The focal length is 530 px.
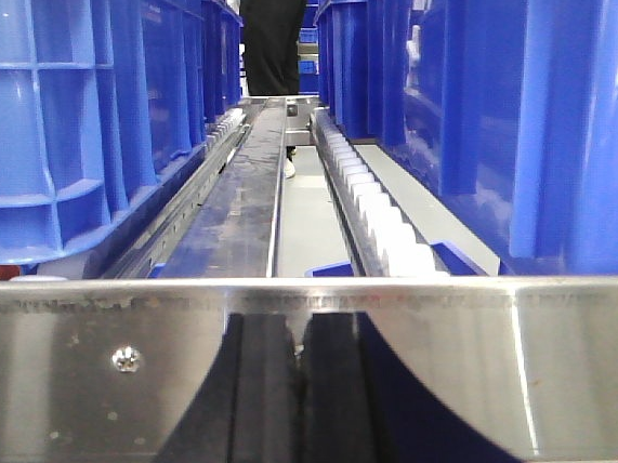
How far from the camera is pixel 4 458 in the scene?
17.2 centimetres

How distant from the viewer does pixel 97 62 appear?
0.255 meters

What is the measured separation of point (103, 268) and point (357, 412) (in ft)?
0.730

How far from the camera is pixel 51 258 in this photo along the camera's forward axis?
224 mm

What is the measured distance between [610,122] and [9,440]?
217 mm

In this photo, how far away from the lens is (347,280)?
175 mm

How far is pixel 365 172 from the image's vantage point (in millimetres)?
454

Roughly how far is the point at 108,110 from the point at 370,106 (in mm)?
375

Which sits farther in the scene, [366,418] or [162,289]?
[162,289]

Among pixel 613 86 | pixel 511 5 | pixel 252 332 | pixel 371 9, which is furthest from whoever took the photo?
pixel 371 9

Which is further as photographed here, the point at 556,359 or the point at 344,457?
the point at 556,359

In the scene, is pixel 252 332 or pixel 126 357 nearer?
pixel 252 332

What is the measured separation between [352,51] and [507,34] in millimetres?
439

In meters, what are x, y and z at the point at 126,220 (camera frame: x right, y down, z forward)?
(-0.101, -0.006, 0.291)

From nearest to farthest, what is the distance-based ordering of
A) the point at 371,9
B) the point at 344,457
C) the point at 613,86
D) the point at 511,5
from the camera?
1. the point at 344,457
2. the point at 613,86
3. the point at 511,5
4. the point at 371,9

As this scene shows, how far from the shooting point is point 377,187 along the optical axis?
1.317 ft

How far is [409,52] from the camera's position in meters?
0.412

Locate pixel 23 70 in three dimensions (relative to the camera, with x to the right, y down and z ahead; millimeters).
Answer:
(-114, -64, 208)

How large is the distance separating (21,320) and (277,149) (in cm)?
28.8

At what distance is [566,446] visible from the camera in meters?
0.177

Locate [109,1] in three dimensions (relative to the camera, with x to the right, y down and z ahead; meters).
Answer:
(-0.104, -0.121, 0.272)

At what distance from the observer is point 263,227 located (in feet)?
1.009

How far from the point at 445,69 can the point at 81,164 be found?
199 millimetres
